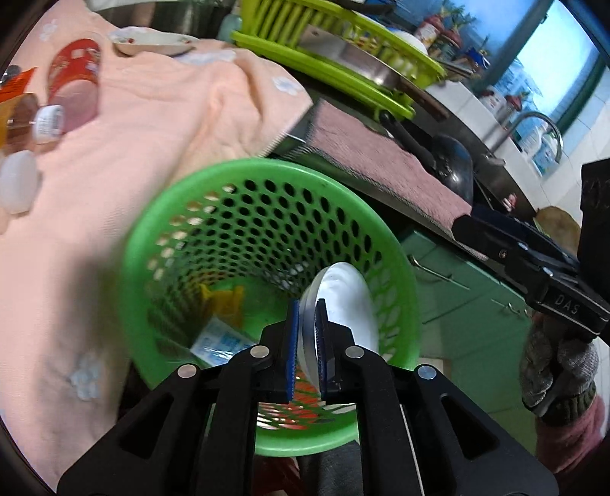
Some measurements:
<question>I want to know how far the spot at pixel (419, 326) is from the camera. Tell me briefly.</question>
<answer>Looking through the camera, the spot at pixel (419, 326) is about 0.206 m away.</answer>
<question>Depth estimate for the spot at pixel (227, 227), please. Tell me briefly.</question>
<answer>The spot at pixel (227, 227) has a depth from the camera of 0.280 m.</answer>
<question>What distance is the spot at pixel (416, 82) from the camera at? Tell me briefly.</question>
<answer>From the lens, the spot at pixel (416, 82) is about 0.322 m away.</answer>
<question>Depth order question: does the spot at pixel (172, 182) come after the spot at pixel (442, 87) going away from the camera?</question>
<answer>no</answer>
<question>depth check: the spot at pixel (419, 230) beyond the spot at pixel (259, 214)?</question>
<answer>yes</answer>
